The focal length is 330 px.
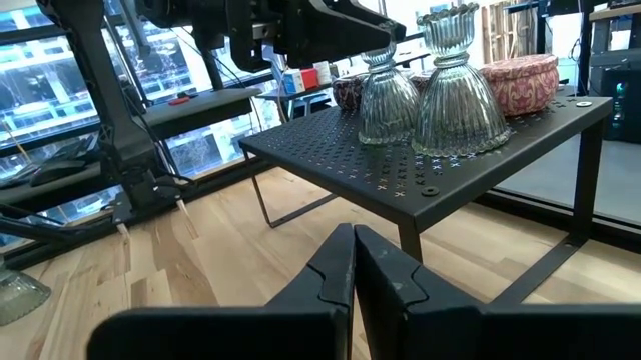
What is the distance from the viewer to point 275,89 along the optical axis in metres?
2.516

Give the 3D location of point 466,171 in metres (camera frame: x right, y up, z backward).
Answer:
(0.083, 0.005, -0.194)

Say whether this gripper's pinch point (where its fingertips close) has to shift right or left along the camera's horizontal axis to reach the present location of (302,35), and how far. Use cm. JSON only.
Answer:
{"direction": "left", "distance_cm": 2.9}

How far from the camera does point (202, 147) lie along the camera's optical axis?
10.747 feet

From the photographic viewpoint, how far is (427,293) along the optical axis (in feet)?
0.203

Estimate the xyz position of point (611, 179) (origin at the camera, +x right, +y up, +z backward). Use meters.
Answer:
(1.574, 0.006, -1.789)

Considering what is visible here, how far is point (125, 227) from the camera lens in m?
0.588

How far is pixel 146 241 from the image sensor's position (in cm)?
53.5

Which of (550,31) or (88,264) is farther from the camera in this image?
(550,31)

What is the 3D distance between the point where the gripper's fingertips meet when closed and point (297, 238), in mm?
335

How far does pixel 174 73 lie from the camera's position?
311.2cm

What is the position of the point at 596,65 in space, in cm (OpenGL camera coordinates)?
(194.5, 83.3, -233.5)

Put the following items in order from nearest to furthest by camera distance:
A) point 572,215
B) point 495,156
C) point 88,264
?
point 495,156 < point 572,215 < point 88,264

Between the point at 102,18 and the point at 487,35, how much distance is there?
4662mm

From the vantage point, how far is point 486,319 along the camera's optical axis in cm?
3.5

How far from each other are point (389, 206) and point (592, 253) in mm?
238

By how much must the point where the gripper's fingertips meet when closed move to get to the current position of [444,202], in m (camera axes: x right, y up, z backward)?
(0.052, 0.007, -0.066)

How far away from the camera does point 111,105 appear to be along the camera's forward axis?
1.761 ft

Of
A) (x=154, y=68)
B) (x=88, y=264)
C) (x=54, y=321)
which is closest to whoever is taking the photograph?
(x=54, y=321)

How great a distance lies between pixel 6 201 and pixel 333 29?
0.938 metres

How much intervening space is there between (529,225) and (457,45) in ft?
0.759

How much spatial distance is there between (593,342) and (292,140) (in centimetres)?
34.0

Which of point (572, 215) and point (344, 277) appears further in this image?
point (572, 215)

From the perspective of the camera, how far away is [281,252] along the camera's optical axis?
41.4 cm

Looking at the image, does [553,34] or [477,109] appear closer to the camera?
[477,109]

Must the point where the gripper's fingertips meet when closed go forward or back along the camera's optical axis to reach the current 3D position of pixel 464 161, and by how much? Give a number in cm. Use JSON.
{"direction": "forward", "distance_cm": 9.9}

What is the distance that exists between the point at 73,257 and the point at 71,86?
3311 mm
